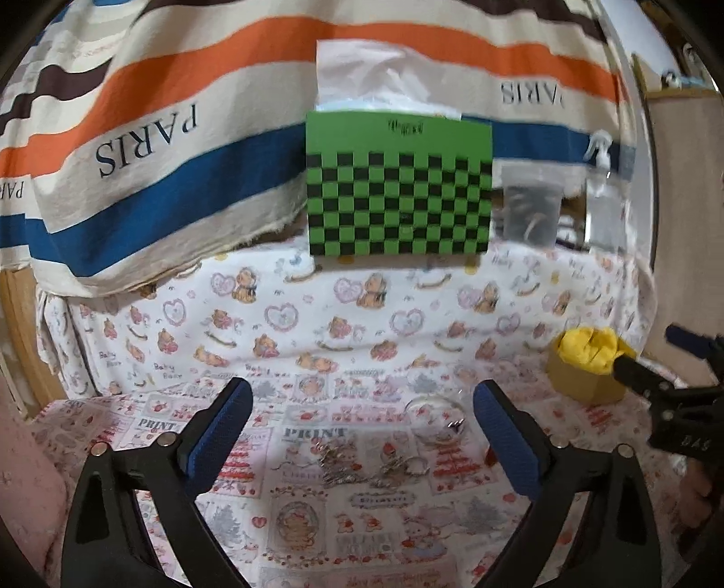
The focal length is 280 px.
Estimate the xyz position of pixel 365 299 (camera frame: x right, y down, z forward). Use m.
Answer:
(0.006, -0.002, 0.282)

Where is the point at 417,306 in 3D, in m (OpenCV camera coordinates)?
(0.061, 0.005, 0.289)

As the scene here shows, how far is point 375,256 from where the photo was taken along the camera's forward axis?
0.269 m

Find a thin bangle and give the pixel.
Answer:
(435,407)

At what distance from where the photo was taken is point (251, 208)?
0.877 feet

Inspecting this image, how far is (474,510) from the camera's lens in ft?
0.453

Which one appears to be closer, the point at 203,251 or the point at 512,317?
the point at 203,251

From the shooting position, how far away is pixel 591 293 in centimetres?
29.5

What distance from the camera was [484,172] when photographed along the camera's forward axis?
0.734 feet

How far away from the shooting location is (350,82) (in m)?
0.239

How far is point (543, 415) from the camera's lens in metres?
0.215

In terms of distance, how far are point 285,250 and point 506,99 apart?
1.294 feet

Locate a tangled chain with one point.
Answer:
(337, 477)

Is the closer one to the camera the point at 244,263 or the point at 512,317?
the point at 244,263

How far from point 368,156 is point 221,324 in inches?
9.04

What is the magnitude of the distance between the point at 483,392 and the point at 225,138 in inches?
11.19

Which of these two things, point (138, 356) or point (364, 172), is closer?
point (364, 172)

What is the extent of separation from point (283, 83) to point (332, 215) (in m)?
0.163

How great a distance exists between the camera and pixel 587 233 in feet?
1.117
